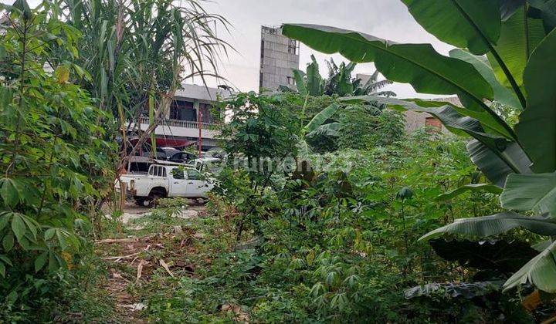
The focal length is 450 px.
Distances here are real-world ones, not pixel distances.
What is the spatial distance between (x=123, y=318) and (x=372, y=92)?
699 inches

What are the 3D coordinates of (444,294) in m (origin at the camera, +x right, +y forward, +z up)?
(1.11, 3.01, -0.88)

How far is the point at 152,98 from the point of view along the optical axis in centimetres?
526

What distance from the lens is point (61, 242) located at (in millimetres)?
2729

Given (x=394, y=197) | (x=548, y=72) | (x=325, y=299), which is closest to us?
(x=548, y=72)

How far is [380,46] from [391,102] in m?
0.45

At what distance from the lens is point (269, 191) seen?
5012mm

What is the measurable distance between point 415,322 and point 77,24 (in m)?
4.29

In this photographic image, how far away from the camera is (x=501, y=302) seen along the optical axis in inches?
122

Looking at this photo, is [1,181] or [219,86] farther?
[219,86]

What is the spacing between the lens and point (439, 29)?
327 centimetres

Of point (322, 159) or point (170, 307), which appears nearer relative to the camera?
point (170, 307)

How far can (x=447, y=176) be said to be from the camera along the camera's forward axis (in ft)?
11.9

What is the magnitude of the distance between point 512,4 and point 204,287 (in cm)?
315

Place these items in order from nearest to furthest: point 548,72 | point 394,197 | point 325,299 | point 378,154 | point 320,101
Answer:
point 548,72
point 325,299
point 394,197
point 378,154
point 320,101

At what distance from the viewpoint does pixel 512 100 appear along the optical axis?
3.62m

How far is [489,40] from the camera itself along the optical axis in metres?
3.20

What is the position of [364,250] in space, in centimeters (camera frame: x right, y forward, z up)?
(69, 357, -70)

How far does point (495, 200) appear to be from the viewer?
12.0 feet

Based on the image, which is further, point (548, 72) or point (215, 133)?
point (215, 133)

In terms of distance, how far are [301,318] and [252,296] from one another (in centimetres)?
93

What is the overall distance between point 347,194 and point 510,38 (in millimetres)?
2094

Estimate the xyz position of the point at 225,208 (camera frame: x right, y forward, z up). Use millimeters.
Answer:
(-593, 5133, -531)
